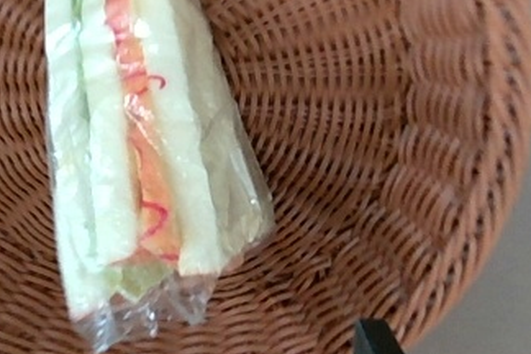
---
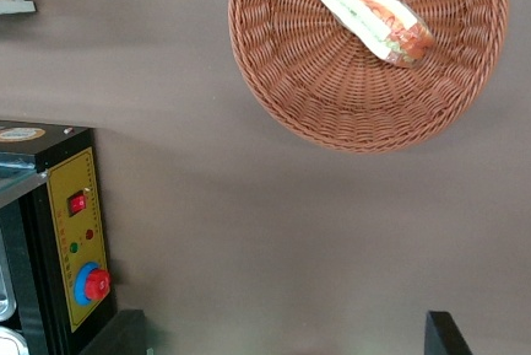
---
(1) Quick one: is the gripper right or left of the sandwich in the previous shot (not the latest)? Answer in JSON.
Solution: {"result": "right"}
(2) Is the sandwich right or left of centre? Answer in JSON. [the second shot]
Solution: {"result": "right"}
